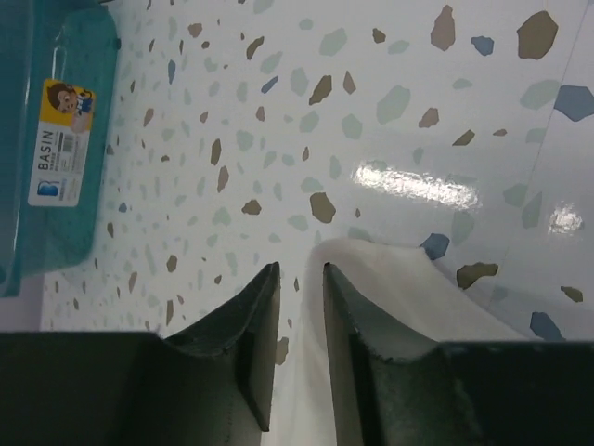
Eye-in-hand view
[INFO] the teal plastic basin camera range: 0.355 metres
